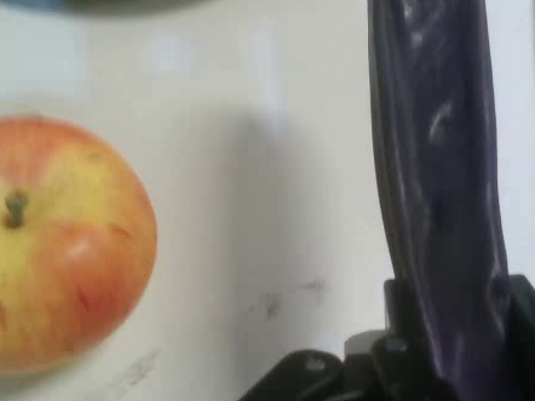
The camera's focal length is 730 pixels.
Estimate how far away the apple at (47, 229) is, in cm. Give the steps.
Actual size ~ 7.9 cm
Edge pixels: (47, 119), (47, 368)
Size in pixels = 368 - 119 = 249 px
Depth = focal length * actual size / size in pixels = 730 * 7.9 / 249 = 23.2 cm
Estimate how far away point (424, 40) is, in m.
0.181
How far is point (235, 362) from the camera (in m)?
0.285
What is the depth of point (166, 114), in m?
0.320
